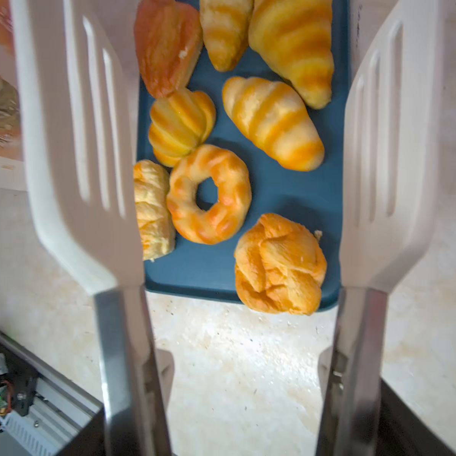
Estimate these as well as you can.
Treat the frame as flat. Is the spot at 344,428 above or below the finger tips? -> The spot at 344,428 appears below the finger tips in the frame.
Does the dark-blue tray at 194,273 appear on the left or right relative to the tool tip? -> From what I can see, left.
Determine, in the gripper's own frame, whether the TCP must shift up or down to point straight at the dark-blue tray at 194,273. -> The gripper should go down.
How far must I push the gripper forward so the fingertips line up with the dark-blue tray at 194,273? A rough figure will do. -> Around 7 in to go.
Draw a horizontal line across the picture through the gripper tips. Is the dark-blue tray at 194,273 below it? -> No.
